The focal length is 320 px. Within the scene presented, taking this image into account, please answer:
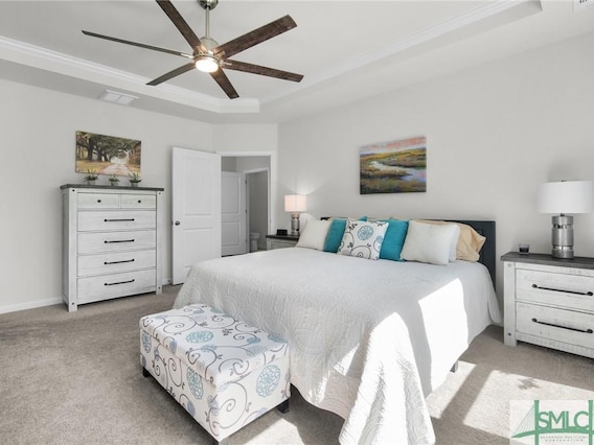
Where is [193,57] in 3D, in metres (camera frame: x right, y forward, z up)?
(-0.71, 2.18, 1.14)

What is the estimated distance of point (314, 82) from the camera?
12.2 ft

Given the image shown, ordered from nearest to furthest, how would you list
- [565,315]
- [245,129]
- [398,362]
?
[398,362], [565,315], [245,129]

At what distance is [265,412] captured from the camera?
1.60 m

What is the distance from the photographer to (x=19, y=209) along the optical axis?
11.1 feet

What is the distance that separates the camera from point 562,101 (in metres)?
2.74

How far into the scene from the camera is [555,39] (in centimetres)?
271

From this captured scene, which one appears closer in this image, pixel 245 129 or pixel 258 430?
pixel 258 430

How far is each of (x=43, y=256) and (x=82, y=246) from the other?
628 millimetres

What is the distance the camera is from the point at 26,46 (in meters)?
2.89

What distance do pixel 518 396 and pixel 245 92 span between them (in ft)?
13.3

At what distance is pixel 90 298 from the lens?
3450 millimetres

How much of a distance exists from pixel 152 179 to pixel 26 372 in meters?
2.90

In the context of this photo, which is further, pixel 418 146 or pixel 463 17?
pixel 418 146

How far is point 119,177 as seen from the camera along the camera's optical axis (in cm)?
412

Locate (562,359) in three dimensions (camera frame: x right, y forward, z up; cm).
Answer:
(191, 240, -99)

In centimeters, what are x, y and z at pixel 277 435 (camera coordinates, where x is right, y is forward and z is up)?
(-10, 156, -104)

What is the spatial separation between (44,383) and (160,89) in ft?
10.8

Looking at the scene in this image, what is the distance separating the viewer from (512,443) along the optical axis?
1.54m

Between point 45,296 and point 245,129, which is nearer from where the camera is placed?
point 45,296

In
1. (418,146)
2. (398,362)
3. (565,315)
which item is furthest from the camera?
(418,146)

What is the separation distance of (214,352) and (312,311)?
52 cm

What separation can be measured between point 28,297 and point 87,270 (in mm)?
758
